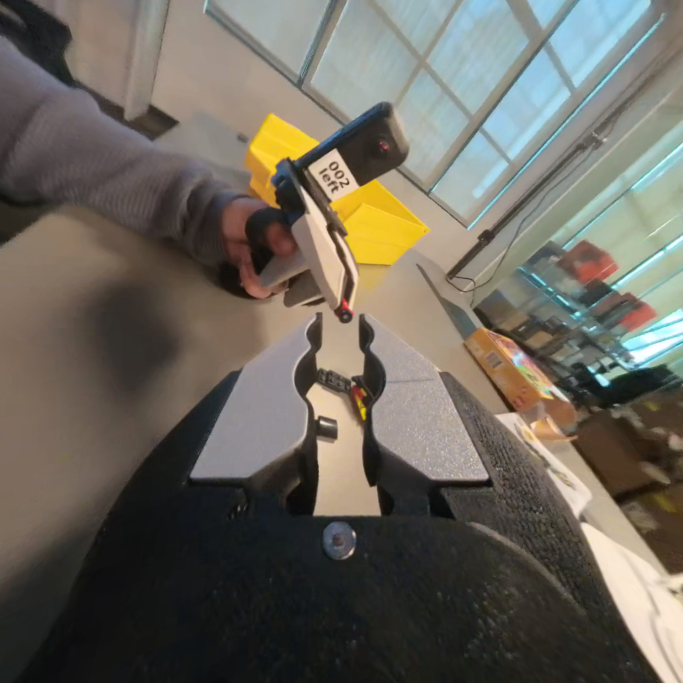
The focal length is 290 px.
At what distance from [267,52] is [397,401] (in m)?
3.032

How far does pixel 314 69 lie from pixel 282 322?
2867mm

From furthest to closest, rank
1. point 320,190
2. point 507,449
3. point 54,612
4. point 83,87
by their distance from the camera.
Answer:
point 83,87 → point 320,190 → point 54,612 → point 507,449

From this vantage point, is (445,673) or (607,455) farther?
(607,455)

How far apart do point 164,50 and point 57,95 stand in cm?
277.3

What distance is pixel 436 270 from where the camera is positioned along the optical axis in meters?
0.862

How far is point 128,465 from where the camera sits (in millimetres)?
138

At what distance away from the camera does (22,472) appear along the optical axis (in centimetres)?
11.7

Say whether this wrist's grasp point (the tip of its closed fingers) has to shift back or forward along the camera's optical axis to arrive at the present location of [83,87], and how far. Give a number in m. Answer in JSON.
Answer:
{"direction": "forward", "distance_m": 1.758}

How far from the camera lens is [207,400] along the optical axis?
3.32 inches

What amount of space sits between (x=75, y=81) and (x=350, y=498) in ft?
9.952

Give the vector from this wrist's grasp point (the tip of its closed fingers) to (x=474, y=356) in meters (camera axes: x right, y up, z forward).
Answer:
(0.248, -0.042, 0.379)

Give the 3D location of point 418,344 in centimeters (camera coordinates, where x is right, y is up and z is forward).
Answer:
(11.7, -0.4, 43.3)

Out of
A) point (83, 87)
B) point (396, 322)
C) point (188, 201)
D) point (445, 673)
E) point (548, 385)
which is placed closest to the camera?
point (445, 673)

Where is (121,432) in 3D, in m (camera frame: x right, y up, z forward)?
(-0.111, -0.046, 0.145)

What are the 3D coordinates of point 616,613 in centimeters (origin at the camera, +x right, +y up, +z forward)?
(4.3, -4.3, 4.5)

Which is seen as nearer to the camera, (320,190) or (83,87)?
(320,190)

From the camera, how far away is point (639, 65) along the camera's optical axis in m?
2.510

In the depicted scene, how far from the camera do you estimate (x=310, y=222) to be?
17.4 centimetres

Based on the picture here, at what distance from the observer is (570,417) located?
515mm

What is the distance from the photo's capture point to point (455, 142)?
109.28 inches

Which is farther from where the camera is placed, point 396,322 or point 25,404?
point 396,322

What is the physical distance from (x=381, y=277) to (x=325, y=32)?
267.0cm

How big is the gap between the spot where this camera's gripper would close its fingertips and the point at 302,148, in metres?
0.463

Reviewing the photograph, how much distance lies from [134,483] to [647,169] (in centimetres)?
512.1

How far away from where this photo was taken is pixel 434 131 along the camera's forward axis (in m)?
2.674

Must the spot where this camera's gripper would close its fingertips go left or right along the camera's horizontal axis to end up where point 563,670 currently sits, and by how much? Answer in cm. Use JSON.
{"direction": "right", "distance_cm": 2.9}
